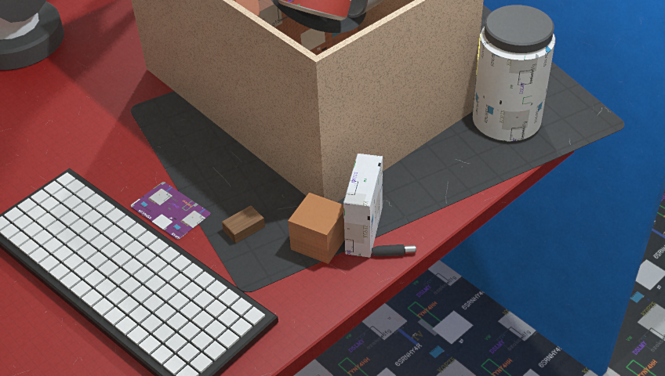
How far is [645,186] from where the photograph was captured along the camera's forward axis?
4.993 ft

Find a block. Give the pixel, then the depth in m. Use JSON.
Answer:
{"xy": [317, 228], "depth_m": 1.004}

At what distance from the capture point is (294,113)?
1.025 meters

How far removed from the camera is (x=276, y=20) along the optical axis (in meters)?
1.147

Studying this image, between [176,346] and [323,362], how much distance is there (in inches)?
40.67

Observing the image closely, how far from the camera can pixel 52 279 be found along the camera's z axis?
101.2 cm

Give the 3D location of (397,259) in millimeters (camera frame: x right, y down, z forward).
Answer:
(73, 81, 1034)

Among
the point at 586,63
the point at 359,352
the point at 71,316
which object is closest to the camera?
the point at 71,316

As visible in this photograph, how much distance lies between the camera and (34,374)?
94.2 cm

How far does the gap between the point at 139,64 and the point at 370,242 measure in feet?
1.597

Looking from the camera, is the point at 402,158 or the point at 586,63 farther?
the point at 586,63

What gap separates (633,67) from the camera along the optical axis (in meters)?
1.411

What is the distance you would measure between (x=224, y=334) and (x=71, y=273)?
19.6 cm

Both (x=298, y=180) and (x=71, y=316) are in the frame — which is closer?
(x=71, y=316)

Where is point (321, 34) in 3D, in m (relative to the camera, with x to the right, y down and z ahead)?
(-0.014, -0.204, 1.217)

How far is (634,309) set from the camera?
2013 mm

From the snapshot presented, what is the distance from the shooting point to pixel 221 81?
1129mm

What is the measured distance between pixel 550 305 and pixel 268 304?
104.3 centimetres

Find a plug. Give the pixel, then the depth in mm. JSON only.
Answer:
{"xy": [393, 250], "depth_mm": 1030}
